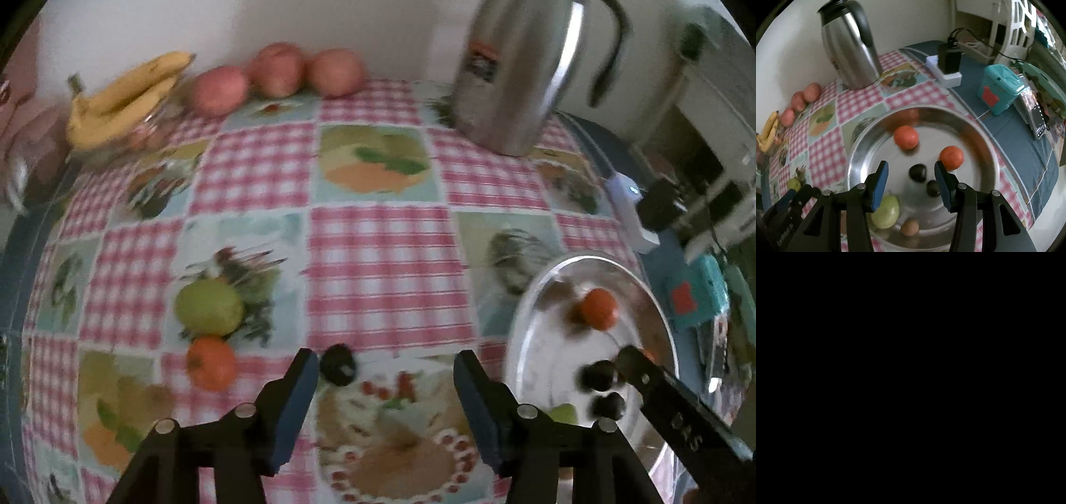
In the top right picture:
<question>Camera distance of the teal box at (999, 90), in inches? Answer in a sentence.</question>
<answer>The camera is separated from the teal box at (999, 90) by 6.3in.</answer>
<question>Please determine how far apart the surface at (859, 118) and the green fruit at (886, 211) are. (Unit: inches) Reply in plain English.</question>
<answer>Straight-line distance, the surface at (859, 118) to the green fruit at (886, 211): 7.7in.</answer>
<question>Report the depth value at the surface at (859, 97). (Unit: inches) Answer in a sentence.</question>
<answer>From the viewpoint of this photo, the surface at (859, 97) is 10.9in away.</answer>
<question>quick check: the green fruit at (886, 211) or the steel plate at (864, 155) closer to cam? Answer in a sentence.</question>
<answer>Of the green fruit at (886, 211) and the steel plate at (864, 155), the camera is closer to the green fruit.</answer>
